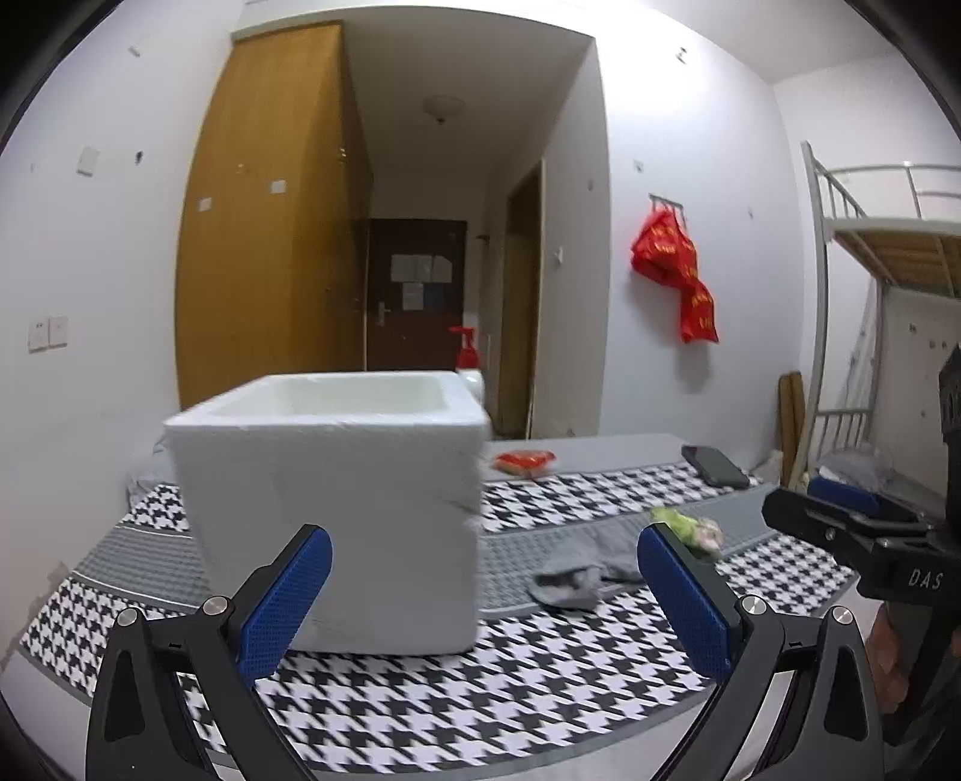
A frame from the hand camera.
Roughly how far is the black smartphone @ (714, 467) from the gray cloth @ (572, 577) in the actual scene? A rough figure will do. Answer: Around 38 centimeters.
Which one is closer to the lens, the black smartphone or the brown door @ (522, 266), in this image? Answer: The black smartphone.
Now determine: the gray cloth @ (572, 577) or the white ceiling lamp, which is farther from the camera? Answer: The white ceiling lamp.
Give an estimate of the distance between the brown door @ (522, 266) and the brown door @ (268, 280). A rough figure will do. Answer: Around 207 centimeters.
